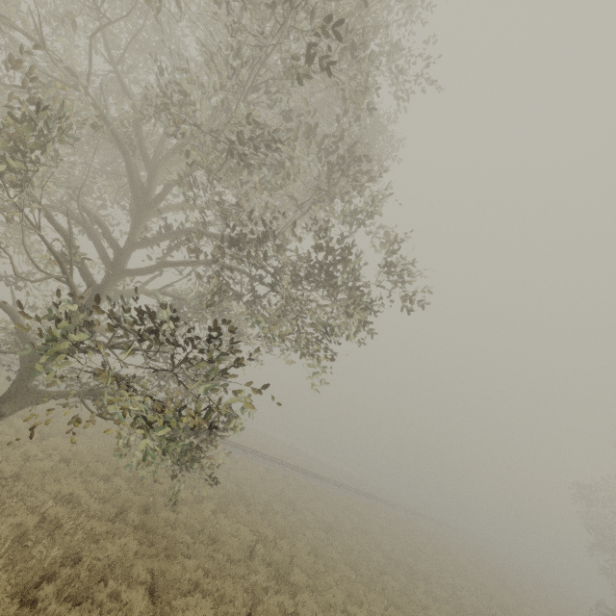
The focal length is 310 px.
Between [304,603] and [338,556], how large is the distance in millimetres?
5177

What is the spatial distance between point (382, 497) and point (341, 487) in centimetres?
1637

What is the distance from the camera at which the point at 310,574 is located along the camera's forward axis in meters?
11.4

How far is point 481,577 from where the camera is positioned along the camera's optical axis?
2541 centimetres

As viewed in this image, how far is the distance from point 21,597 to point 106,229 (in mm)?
8477

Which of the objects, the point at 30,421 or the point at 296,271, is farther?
the point at 30,421

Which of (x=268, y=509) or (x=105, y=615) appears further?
(x=268, y=509)

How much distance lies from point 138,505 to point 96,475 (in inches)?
79.9

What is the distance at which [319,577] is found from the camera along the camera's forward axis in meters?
11.9

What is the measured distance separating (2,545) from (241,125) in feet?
30.6

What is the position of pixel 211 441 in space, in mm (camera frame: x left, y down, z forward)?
(3359, 4629, 10695)

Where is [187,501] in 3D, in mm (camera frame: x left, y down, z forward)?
(4847, 7783, 12359)

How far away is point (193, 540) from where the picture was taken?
1017 centimetres

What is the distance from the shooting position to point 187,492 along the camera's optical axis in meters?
12.6

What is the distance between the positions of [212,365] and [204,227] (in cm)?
617

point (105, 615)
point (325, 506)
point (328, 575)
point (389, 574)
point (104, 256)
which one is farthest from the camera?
point (325, 506)

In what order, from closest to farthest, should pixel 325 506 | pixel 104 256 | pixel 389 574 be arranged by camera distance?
pixel 104 256
pixel 389 574
pixel 325 506

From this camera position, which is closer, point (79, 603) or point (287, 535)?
point (79, 603)

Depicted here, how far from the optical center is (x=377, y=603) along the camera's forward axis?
1184 cm

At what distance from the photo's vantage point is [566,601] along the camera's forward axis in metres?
32.9
